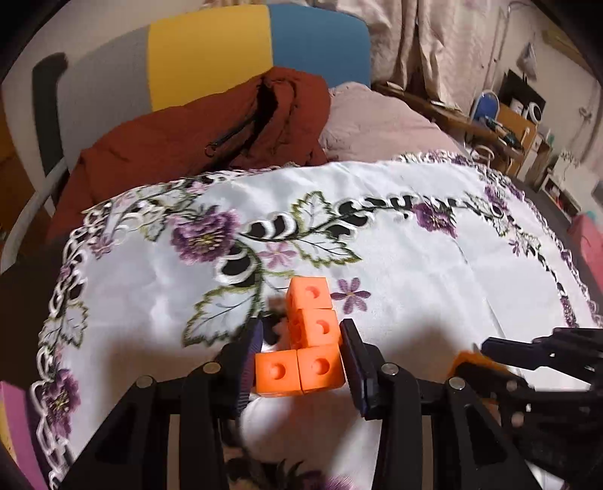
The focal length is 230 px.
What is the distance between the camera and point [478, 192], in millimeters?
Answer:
289 mm
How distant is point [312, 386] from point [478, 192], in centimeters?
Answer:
39.7 cm
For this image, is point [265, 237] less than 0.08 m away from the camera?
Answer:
no
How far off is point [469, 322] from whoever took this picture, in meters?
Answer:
0.150 m
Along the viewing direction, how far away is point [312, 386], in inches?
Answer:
3.6 in
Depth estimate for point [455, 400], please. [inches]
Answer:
2.1 in
